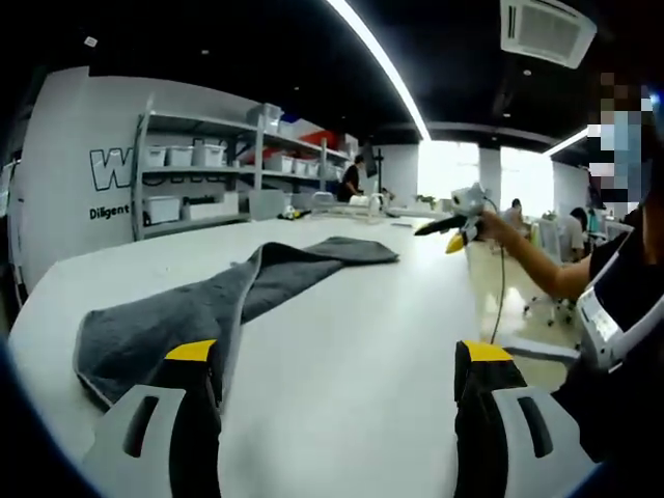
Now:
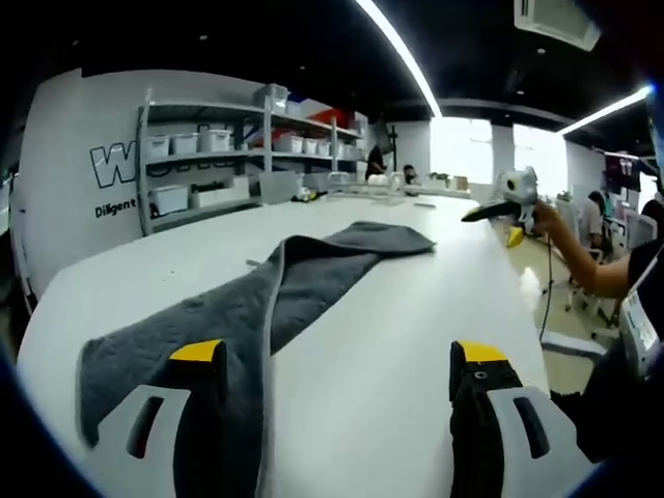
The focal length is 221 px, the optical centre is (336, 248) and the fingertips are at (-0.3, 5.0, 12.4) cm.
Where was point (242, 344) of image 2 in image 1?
[218, 313]
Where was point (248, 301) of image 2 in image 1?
[227, 285]
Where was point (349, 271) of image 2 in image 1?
[313, 271]
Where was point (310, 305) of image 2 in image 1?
[277, 293]
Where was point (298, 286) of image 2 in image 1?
[270, 280]
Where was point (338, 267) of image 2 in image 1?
[306, 268]
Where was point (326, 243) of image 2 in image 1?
[298, 249]
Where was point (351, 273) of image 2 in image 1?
[314, 273]
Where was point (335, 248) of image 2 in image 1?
[305, 254]
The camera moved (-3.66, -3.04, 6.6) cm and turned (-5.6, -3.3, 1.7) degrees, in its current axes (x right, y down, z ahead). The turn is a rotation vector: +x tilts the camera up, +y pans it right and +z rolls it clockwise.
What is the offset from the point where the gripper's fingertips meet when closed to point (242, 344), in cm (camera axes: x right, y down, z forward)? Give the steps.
In image 1: (218, 313)
Lens distortion: large, but it mostly cancels out here
Corrected for the turn = (218, 313) rotated by (5.6, 3.3, -1.7) degrees = (238, 292)
Disparity in y = 292 − 344 = -52 px
Pixels from centre = 292 − 248 = 44 px
Depth = (focal length × move down − pixels from centre × move ahead) / disparity = (221 × (-3.04) − 44 × 6.6) / (-52) = (-671.84 − 290.4) / (-52) = -962.24 / (-52) = 18.5 cm
Right of the camera ≈ -9.1 cm
Down from the camera ≈ 9.3 cm
From the fingertips = (right, down, depth) − fingertips = (-9.1, 9.3, 18.5) − (-0.3, 5.0, 12.4) = (-8.8, 4.3, 6.1) cm
Between the fingers? no
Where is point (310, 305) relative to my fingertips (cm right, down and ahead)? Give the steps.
In image 1: (277, 293)
Lens distortion: small
Corrected for the turn = (277, 293) rotated by (5.6, 3.3, -1.7) degrees = (292, 272)
Disparity in y = 272 − 305 = -33 px
Pixels from centre = 272 − 248 = 24 px
Depth = (focal length × move down − pixels from centre × move ahead) / disparity = (221 × (-3.04) − 24 × 6.6) / (-33) = (-671.84 − 158.4) / (-33) = -830.24 / (-33) = 25.2 cm
Right of the camera ≈ -3.0 cm
Down from the camera ≈ 6.7 cm
From the fingertips = (right, down, depth) − fingertips = (-3.0, 6.7, 25.2) − (-0.3, 5.0, 12.4) = (-2.7, 1.7, 12.8) cm
Between the fingers? no
